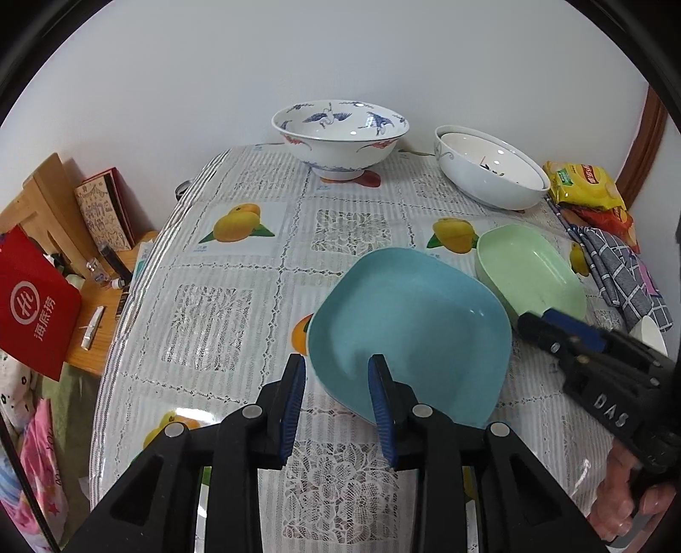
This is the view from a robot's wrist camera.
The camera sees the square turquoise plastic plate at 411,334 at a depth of 19 cm.
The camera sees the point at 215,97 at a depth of 32 cm.
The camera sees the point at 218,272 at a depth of 24 cm.
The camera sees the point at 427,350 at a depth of 19 cm.
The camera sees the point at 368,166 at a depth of 29 cm.
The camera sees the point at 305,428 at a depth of 16 cm.
